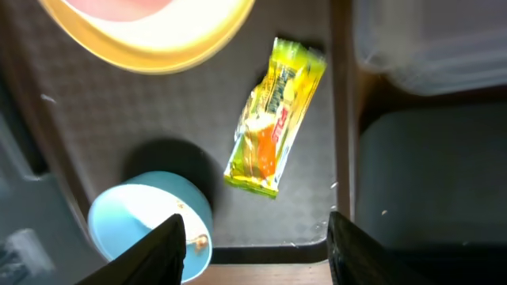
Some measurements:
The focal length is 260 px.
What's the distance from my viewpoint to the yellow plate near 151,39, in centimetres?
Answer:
20.9 centimetres
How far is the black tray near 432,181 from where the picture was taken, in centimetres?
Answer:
22.7 centimetres
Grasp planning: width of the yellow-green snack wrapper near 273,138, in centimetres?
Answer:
4.9 centimetres
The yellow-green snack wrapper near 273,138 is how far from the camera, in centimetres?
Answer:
22.3 centimetres
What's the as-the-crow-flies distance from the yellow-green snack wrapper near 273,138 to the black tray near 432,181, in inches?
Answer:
5.8 inches
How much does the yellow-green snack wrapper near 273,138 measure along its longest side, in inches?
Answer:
5.4 inches
